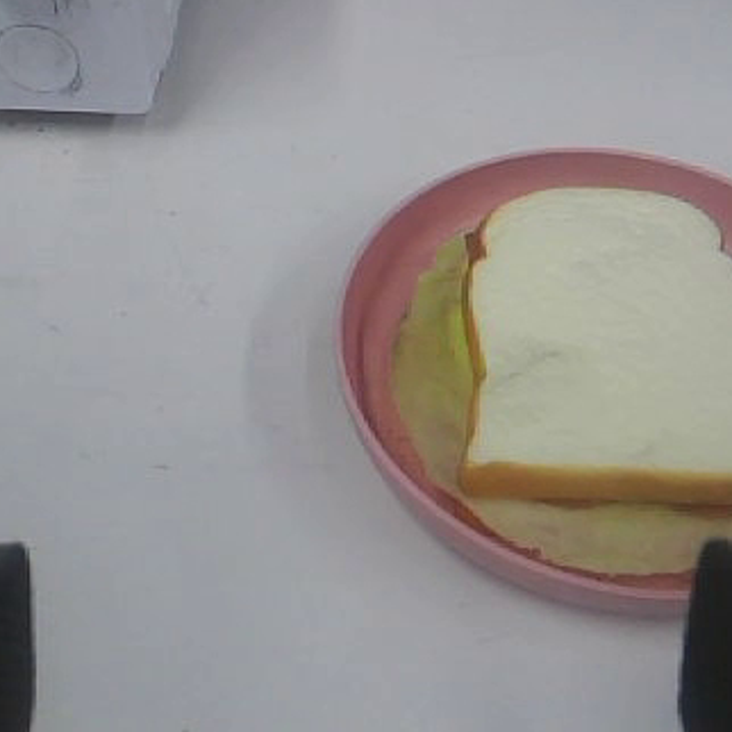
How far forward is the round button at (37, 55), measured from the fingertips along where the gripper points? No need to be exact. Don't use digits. four hundred five millimetres
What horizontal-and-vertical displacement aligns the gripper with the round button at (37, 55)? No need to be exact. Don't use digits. one hundred thirty-two millimetres to the left; seven millimetres up
